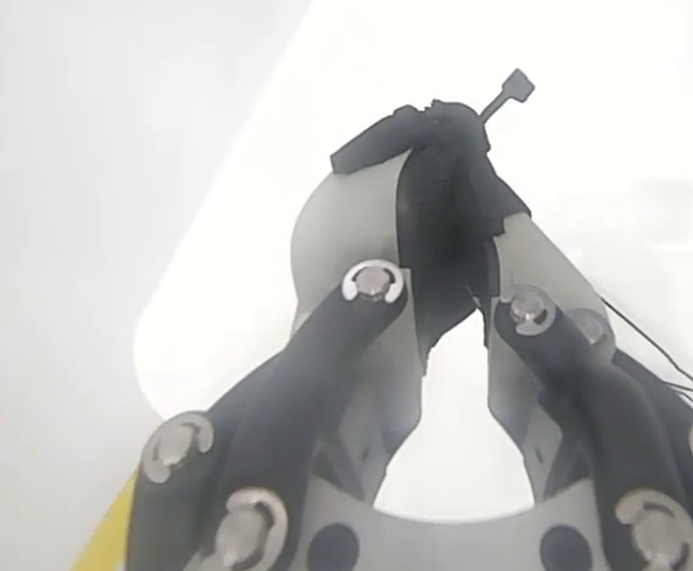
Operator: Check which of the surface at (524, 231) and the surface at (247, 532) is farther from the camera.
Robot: The surface at (524, 231).
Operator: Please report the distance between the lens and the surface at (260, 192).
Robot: 397 mm.
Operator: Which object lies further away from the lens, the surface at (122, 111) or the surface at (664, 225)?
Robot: The surface at (122, 111).
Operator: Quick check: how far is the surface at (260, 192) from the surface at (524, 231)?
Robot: 312 mm.
